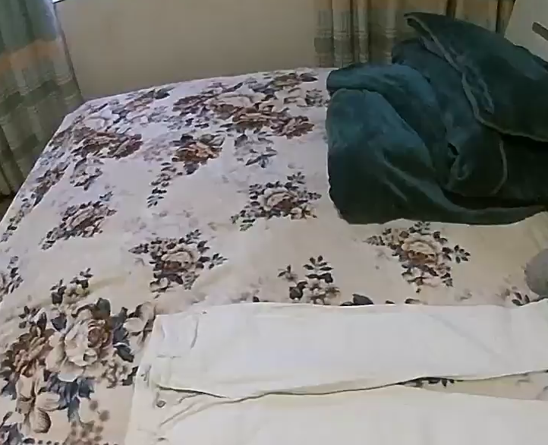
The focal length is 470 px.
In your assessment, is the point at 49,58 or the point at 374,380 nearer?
the point at 374,380

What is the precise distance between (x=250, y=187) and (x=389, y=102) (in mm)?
466

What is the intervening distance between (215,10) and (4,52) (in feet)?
3.416

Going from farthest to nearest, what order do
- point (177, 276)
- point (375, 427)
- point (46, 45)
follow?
point (46, 45), point (177, 276), point (375, 427)

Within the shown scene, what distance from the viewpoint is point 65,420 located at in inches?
32.45

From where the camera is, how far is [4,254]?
1311 millimetres

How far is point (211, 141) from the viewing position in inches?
60.89

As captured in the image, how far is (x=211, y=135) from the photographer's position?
1579 millimetres

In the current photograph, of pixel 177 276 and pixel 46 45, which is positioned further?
pixel 46 45

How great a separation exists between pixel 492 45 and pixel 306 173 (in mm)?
707

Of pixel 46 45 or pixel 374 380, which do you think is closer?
pixel 374 380

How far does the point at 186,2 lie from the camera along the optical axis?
6.343 ft

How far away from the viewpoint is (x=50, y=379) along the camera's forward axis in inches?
35.73

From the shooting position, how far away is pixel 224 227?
1214mm

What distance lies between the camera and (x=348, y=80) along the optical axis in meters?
1.474

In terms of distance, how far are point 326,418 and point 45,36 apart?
207.9cm

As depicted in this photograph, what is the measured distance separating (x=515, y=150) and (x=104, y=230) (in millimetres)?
1130

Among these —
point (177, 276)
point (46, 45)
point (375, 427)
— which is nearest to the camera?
point (375, 427)

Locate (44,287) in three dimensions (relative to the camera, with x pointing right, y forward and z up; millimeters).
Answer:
(-616, 1133, -147)

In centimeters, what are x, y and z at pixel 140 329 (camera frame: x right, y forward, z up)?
(-29.7, 98.1, -22.7)

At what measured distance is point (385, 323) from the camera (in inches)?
36.67

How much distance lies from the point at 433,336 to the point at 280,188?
617 mm

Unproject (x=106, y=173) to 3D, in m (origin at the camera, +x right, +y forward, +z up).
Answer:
(-0.561, 1.501, 0.181)
